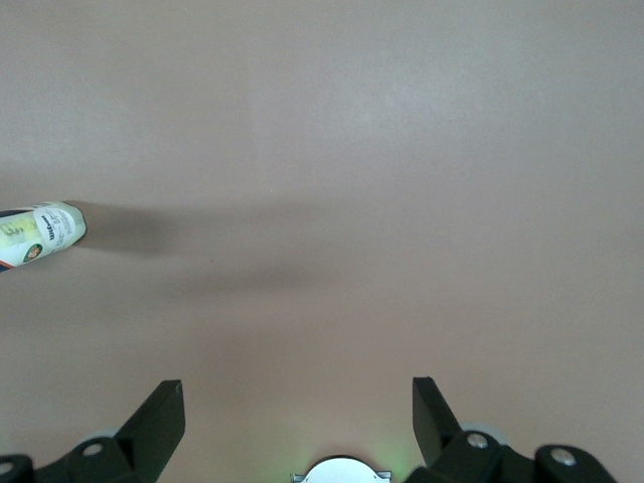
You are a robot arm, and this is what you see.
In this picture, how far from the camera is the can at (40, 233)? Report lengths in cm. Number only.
50.8

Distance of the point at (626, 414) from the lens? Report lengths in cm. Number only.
68.1

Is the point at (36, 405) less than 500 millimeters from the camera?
no

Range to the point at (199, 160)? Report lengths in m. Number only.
0.587

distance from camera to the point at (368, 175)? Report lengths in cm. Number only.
58.8

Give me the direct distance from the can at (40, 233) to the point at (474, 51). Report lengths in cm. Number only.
63.9

